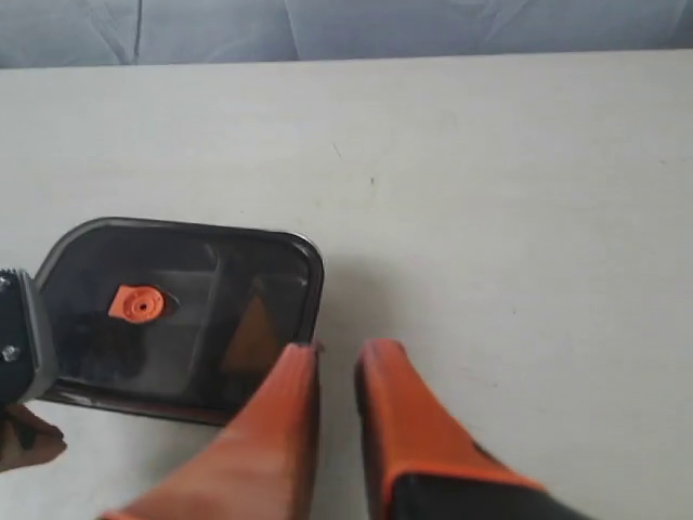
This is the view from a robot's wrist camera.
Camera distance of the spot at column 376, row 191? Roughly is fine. 21 inches
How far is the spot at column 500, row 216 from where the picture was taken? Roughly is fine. 19 inches
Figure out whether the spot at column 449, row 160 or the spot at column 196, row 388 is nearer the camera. the spot at column 196, row 388
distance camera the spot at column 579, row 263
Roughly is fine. 18 inches
